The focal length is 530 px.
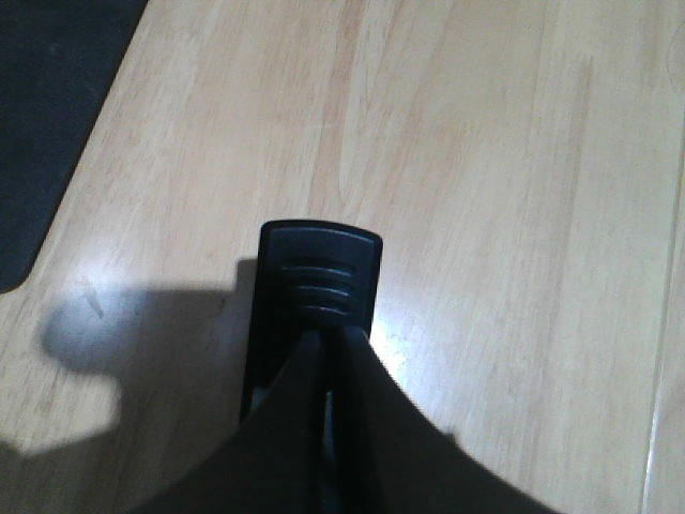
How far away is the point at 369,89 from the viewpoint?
24.6cm

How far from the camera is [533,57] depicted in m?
0.253

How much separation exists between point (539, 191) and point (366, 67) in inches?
3.83

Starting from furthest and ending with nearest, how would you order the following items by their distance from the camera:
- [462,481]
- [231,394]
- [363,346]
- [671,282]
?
[671,282]
[231,394]
[363,346]
[462,481]

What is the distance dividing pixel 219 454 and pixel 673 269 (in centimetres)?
23.1

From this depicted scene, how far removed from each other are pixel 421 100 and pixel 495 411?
0.139 m

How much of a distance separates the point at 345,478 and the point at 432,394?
0.130 meters

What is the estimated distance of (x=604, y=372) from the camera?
0.219 meters

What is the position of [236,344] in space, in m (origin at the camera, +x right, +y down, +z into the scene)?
(-0.036, 0.044, 0.208)

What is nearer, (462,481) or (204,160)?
(462,481)

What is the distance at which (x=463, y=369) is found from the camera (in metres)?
0.216

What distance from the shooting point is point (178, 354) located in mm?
205

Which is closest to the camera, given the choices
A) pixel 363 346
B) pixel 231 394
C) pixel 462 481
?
pixel 462 481

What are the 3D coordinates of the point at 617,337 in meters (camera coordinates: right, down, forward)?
(0.121, 0.044, 0.223)

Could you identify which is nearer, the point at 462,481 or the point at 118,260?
the point at 462,481

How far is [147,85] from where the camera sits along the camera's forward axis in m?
0.235

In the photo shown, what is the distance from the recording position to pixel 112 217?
0.220 metres

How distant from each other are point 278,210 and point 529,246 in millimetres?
110

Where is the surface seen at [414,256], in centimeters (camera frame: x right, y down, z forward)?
(3.7, 1.0, 22.7)

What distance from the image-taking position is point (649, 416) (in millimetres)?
215

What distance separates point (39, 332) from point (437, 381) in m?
0.158

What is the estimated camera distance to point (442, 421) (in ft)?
0.692

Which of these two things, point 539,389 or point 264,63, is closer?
point 539,389
